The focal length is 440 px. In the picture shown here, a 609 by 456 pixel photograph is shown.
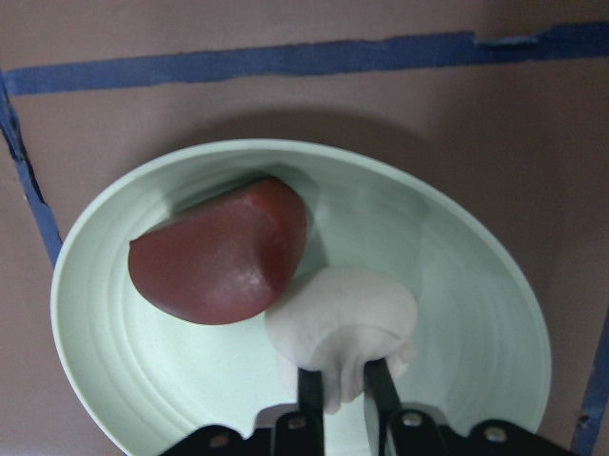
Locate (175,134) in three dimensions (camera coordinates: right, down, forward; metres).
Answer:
(-0.050, -0.036, 0.168)

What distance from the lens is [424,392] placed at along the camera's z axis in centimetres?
19.7

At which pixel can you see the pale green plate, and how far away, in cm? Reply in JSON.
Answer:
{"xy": [475, 313], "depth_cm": 17.2}

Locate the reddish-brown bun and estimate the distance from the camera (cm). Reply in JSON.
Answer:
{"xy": [220, 252], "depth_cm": 14.2}

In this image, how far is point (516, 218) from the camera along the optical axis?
161mm

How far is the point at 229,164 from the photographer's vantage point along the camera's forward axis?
6.09 inches

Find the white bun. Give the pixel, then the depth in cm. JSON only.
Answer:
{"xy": [343, 318], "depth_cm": 14.6}

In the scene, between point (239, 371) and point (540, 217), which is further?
point (239, 371)

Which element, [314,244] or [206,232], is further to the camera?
[314,244]

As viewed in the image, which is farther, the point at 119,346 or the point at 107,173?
the point at 119,346

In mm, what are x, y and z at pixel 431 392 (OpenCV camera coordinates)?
(55, 73, 196)

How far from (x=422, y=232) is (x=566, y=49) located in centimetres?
7.3

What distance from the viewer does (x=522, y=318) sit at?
15.8 centimetres

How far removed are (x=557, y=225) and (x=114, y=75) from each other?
17.1cm

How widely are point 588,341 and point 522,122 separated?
0.098 m

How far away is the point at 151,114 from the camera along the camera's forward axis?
166 millimetres

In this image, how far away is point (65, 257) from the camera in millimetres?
170

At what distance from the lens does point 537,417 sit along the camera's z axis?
0.166 meters

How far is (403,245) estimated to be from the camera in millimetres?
169

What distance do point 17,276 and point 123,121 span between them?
10.5 centimetres
